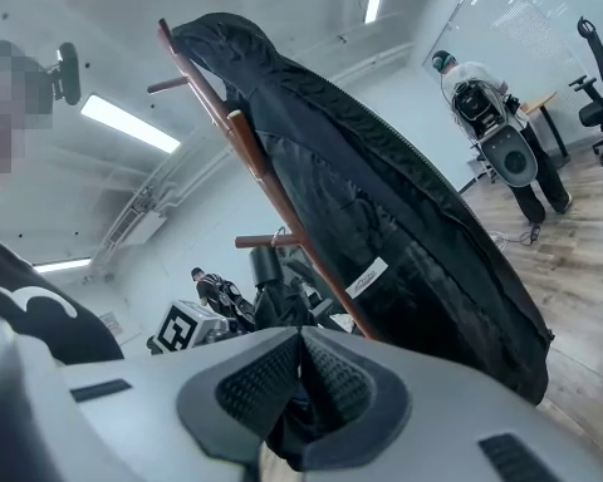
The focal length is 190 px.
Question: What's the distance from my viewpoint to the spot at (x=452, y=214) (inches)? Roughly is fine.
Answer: Roughly 7 in.

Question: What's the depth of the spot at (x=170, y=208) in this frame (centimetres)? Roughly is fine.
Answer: Roughly 337 cm.

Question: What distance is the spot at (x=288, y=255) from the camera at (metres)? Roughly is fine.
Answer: Roughly 1.72 m.

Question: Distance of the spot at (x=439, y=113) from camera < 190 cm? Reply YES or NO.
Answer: NO.

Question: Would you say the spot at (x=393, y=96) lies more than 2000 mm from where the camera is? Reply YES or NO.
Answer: YES.

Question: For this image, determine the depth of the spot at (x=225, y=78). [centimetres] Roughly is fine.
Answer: Roughly 26 cm.

